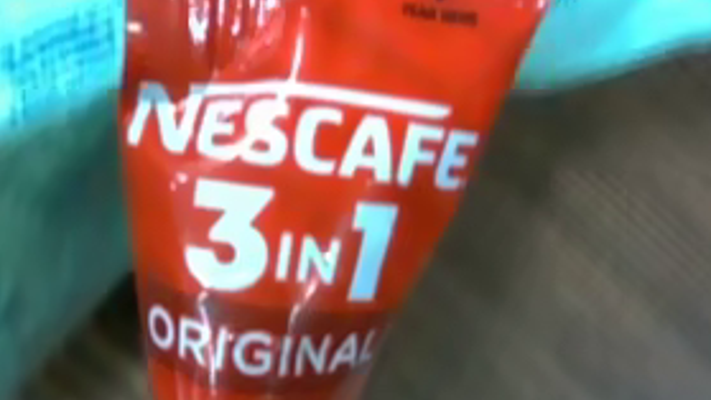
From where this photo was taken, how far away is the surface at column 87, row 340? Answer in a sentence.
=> From the lens, the surface at column 87, row 340 is about 11.3 centimetres away.
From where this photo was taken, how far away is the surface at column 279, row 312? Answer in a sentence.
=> From the lens, the surface at column 279, row 312 is about 6.6 centimetres away.
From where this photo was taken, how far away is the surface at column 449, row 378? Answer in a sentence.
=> From the lens, the surface at column 449, row 378 is about 11.8 centimetres away.
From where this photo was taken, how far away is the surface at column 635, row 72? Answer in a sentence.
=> From the lens, the surface at column 635, row 72 is about 11.8 centimetres away.
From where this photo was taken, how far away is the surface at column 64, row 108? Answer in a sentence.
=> From the lens, the surface at column 64, row 108 is about 7.2 centimetres away.
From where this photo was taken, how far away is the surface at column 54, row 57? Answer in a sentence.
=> From the lens, the surface at column 54, row 57 is about 7.1 centimetres away.
